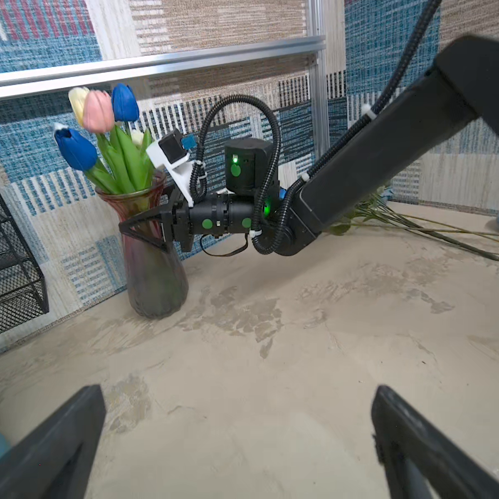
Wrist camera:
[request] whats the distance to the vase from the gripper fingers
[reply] 399 millimetres away.
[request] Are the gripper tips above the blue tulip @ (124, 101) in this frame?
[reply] No.
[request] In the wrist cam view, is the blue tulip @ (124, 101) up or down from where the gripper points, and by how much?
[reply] About 76 millimetres up.
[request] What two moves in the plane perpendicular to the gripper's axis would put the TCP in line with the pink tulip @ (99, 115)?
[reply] Go 168 millimetres to the left and 62 millimetres up.
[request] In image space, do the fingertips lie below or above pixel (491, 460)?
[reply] In the image, the fingertips are above pixel (491, 460).
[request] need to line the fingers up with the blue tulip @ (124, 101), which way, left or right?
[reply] The blue tulip @ (124, 101)? left.
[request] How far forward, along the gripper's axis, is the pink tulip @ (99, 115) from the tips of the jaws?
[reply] The pink tulip @ (99, 115) is 327 millimetres ahead.
